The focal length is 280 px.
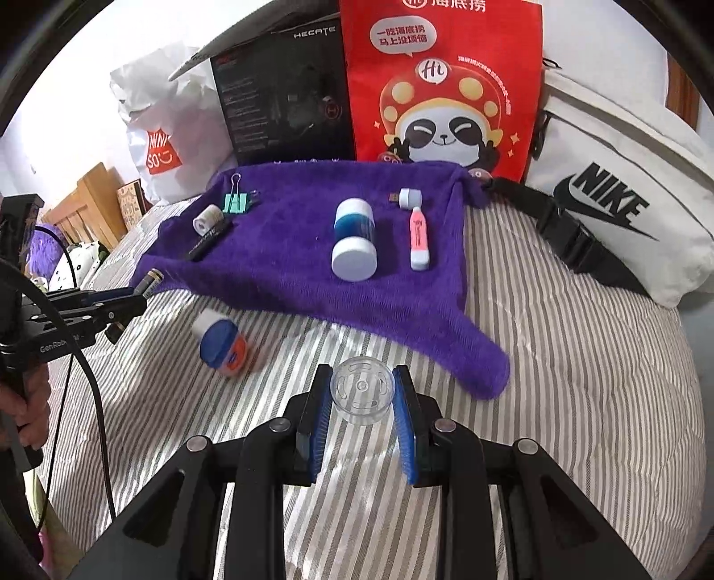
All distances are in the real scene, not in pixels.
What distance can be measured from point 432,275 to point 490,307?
5.5 centimetres

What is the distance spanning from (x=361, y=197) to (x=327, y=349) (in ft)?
0.634

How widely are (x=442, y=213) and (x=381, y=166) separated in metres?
0.099

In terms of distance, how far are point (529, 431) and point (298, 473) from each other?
15.3 cm

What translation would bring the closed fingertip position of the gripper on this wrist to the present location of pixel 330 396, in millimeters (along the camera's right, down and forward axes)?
(-14, 1, -24)

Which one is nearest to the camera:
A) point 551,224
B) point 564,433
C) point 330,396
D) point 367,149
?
point 330,396

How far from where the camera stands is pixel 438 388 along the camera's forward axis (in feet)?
0.551

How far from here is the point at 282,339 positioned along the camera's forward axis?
204mm

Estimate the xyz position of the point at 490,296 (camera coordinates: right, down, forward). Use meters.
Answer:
(0.107, -0.006, 0.213)

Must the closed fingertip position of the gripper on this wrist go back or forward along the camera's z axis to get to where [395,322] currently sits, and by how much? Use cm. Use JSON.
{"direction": "forward", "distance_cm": 4.8}

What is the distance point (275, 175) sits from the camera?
0.340 metres

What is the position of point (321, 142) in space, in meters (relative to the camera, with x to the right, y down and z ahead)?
(-0.057, -0.228, 0.339)

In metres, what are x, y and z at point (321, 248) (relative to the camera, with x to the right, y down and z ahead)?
(-0.039, -0.052, 0.258)

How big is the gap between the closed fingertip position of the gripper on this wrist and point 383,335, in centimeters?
6.6

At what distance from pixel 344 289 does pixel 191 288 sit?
171 millimetres

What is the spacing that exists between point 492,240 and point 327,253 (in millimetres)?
168

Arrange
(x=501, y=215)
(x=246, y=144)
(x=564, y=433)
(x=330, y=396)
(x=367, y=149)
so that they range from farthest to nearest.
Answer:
(x=246, y=144), (x=367, y=149), (x=501, y=215), (x=564, y=433), (x=330, y=396)

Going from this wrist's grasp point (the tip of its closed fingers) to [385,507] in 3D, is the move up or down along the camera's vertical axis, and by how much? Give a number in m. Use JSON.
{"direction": "down", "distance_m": 0.080}

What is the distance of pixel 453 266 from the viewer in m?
0.187

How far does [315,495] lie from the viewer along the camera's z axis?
0.434 feet

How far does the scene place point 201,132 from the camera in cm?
31.4

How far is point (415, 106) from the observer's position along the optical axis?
0.256 m

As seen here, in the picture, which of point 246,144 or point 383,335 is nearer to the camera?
point 383,335

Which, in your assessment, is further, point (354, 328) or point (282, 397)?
point (354, 328)

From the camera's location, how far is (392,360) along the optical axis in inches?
7.23

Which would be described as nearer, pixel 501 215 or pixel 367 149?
pixel 501 215

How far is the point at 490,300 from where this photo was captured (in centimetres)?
21.0
